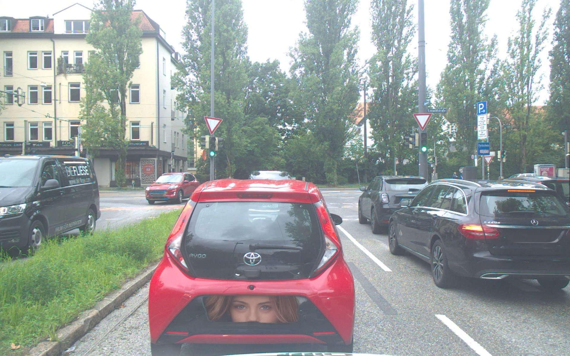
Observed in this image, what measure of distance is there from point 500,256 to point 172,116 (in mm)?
69080

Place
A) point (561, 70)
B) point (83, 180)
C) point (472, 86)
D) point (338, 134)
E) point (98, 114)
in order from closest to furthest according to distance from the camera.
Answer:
point (83, 180) < point (98, 114) < point (338, 134) < point (472, 86) < point (561, 70)

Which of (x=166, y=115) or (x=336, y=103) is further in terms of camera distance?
(x=166, y=115)

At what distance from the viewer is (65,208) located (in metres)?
10.4

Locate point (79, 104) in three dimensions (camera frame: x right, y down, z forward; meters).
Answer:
(-25.39, -8.16, 57.81)

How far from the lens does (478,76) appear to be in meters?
55.6

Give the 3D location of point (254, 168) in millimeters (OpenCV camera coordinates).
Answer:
(-4339, -781, 59308)

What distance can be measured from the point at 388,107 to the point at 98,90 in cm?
3365

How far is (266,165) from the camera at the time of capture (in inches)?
2321

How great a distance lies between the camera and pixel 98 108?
166 feet

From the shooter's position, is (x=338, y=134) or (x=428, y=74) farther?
(x=428, y=74)

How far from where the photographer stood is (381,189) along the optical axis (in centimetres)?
1326

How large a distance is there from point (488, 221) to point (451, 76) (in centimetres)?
5750

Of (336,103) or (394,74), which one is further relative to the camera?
(394,74)

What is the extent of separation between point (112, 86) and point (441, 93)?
38009 mm

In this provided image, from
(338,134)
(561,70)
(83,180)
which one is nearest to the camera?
(83,180)

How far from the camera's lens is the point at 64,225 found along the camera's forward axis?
34.4 feet

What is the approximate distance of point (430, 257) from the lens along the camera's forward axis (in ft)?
24.5

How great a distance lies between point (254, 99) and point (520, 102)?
33.8 m

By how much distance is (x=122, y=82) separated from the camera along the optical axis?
50.4 m

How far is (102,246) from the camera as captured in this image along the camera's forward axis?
7278 mm

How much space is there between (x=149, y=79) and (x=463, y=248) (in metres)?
57.6

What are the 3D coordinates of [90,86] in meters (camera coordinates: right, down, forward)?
(-24.25, -10.24, 58.26)
